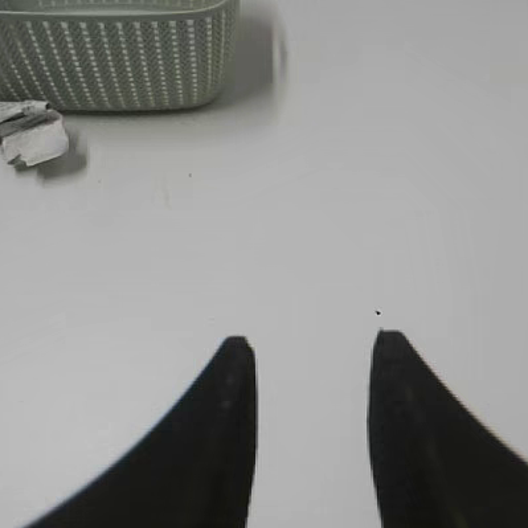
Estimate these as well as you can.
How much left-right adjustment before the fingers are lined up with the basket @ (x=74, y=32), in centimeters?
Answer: 14.7 cm to the left
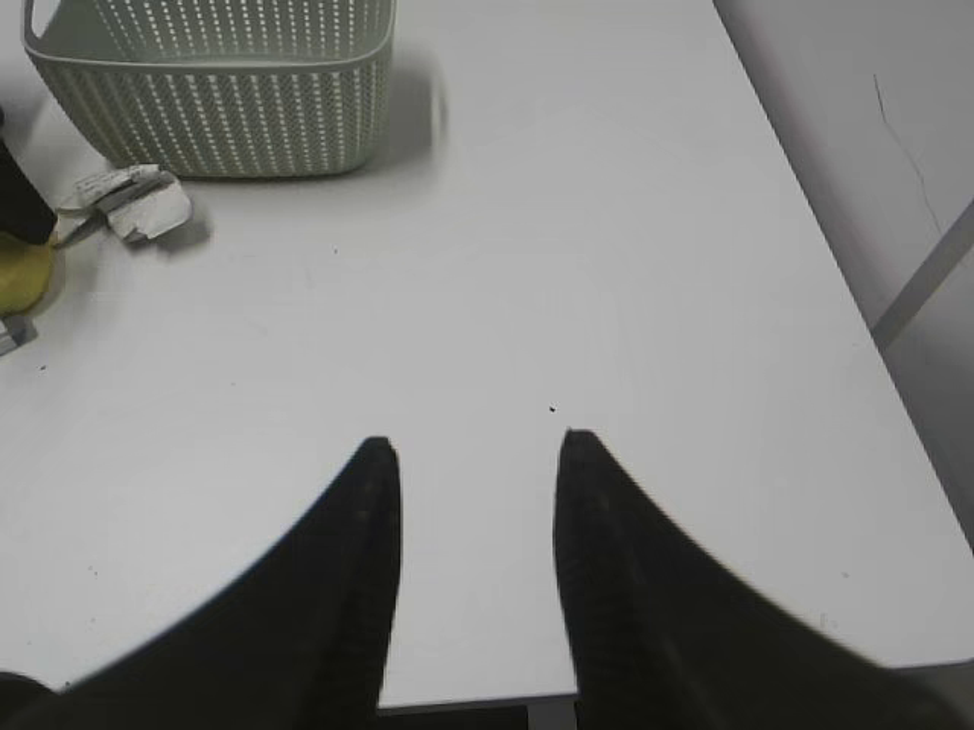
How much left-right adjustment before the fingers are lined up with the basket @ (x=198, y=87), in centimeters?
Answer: 15.0 cm to the left
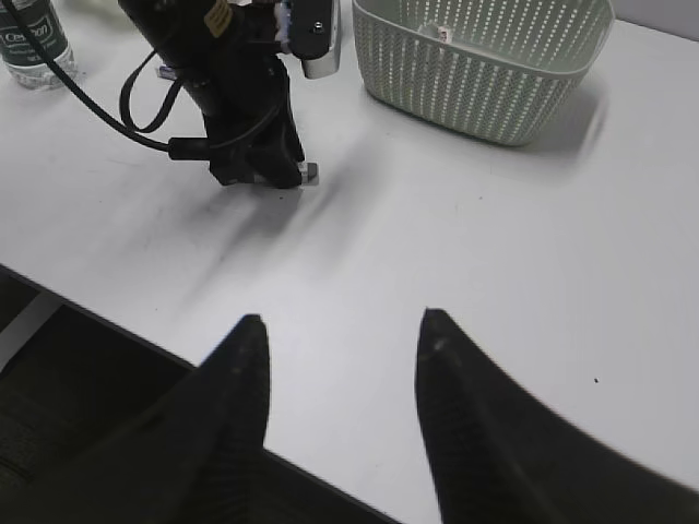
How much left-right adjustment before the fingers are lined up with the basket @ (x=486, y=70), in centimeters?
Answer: 11.4 cm to the right
